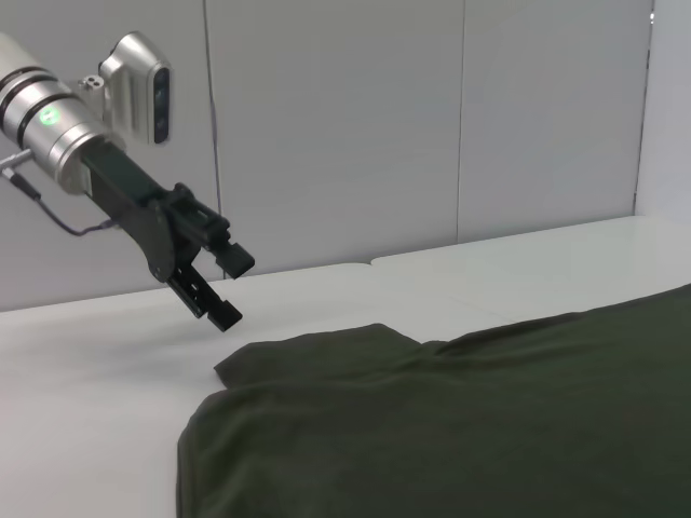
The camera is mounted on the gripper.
Q1. dist the spot at <527, 31> to the spot at <316, 330>? (in m) Reply in plain English.
A1. Around 0.635 m.

Q2. For this image, is the spot at <107, 471> less than 0.7 m away from the camera? Reply YES or NO.
A2. YES

Q3. Who's farther from the camera here, the spot at <130, 377> or the spot at <534, 86>? Reply in plain English.
A3. The spot at <534, 86>, I'd say.

